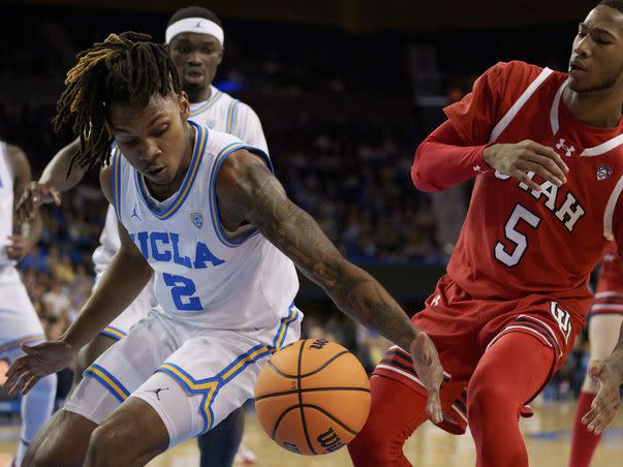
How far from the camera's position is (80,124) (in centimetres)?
386

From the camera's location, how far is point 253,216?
3.62 metres

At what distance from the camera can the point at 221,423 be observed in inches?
179

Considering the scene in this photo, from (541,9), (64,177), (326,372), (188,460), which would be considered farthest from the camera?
(541,9)

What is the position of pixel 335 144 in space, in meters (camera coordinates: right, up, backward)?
(0.57, 2.16, -24.35)

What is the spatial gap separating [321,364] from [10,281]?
362 cm

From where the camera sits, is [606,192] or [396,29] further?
[396,29]

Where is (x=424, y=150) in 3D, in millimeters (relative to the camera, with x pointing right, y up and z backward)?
(453, 334, -4046)

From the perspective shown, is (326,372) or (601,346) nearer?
(326,372)

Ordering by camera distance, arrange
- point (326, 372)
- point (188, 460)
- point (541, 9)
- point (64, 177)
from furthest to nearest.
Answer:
point (541, 9) > point (188, 460) > point (64, 177) > point (326, 372)

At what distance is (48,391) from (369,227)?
51.2 ft

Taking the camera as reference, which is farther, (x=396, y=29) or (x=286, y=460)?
(x=396, y=29)

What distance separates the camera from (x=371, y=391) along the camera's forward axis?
4.01 meters

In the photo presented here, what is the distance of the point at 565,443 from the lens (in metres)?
8.95

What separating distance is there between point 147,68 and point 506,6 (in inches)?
923

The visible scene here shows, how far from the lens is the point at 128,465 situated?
3460 mm

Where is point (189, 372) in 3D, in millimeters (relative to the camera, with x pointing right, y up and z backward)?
(-447, -510, -3724)

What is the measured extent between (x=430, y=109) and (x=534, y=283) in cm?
2179

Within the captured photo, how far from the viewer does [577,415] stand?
19.3ft

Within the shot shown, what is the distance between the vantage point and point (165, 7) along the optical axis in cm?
2421

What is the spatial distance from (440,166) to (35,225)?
3935mm

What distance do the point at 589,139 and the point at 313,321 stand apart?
14832 mm

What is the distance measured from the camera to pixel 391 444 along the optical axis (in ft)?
12.8
